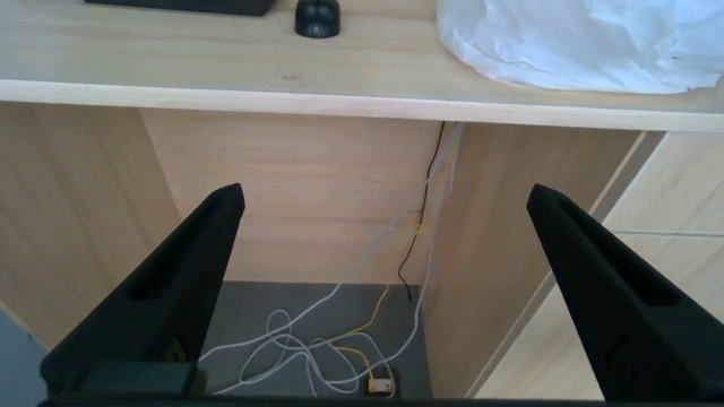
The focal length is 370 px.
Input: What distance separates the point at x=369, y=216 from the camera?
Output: 104.8 centimetres
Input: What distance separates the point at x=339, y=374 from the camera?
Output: 106.6 centimetres
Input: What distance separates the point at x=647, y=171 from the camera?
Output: 36.7 centimetres
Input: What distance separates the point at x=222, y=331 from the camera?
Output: 114.3 centimetres
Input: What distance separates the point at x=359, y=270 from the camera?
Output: 121.2 centimetres
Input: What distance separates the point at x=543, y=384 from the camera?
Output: 71.7 centimetres
